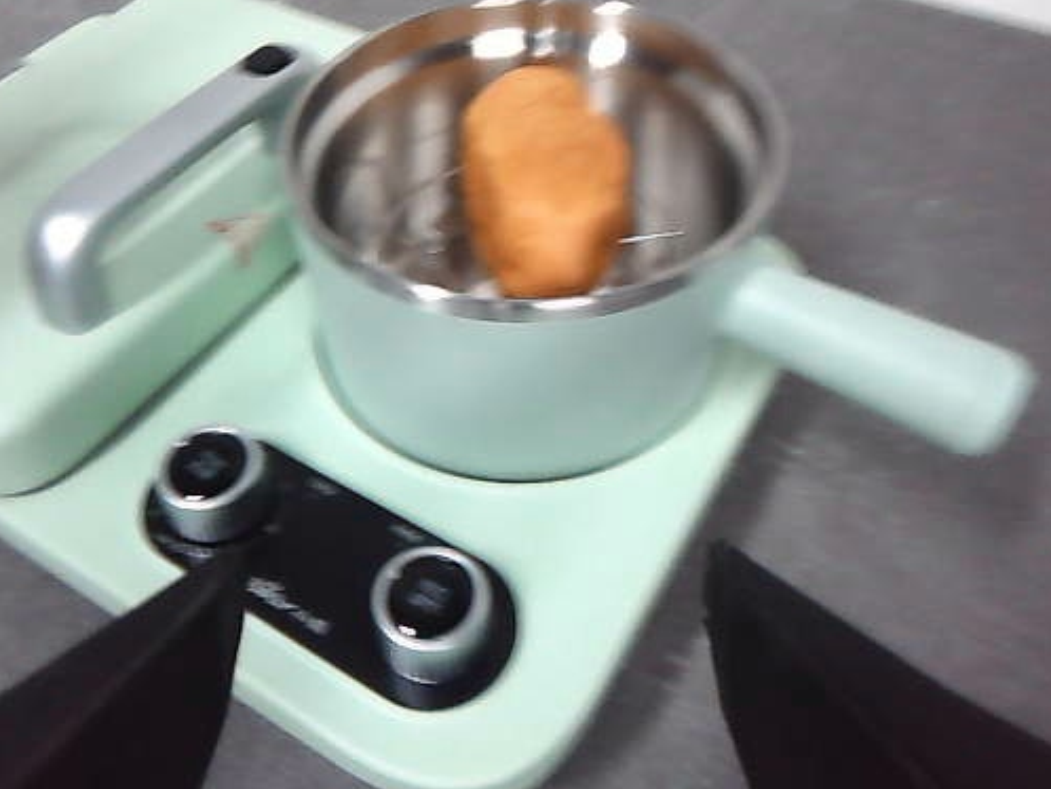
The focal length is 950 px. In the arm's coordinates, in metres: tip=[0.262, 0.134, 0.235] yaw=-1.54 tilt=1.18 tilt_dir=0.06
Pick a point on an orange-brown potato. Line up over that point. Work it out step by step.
Orange-brown potato: at (543, 180)
Where the gripper would land: below the picture
Gap right in the picture ≈ 0.018 m
Gap up in the picture ≈ 0.181 m
Picture right, in the arm's axes = (cos(yaw), sin(yaw)) = (cos(-1.54), sin(-1.54)) = (0.031, -1.000)
Picture up, in the arm's axes = (-sin(yaw), cos(yaw)) = (1.000, 0.031)
Move = gap right · picture right + gap up · picture up = 0.018 · (0.031, -1.000) + 0.181 · (1.000, 0.031) = (0.182, -0.012) m
Goal = tip + move = (0.262, 0.134) + (0.182, -0.012) = (0.444, 0.122) m
Distance to move = √(0.182² + (-0.012)²) = 0.182 m
Lined up before moving (within 0.02 m)? 0.182 ≥ 0.02, so no
